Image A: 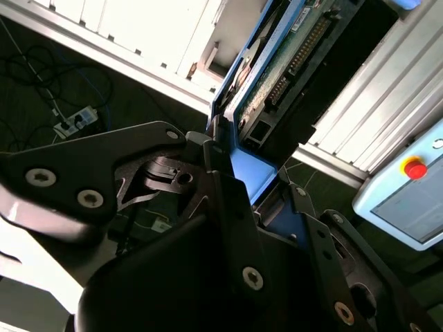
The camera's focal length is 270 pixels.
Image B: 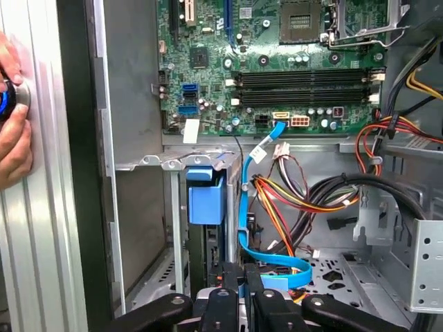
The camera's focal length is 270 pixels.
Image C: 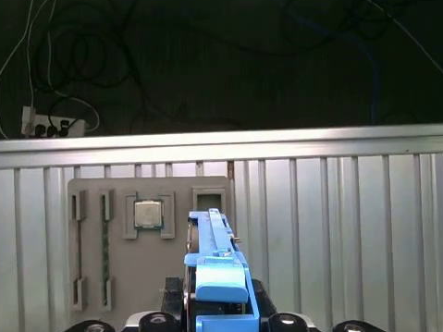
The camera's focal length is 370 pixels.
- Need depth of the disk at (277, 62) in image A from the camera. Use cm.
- 13.1 cm
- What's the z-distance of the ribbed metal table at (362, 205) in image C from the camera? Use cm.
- 48.8 cm
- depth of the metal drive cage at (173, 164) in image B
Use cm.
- 18.6 cm
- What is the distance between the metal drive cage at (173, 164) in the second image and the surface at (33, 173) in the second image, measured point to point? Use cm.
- 30.7 cm
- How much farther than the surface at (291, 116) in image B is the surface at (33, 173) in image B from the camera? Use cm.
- 8.2 cm
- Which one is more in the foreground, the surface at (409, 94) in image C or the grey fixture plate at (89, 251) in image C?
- the grey fixture plate at (89, 251) in image C
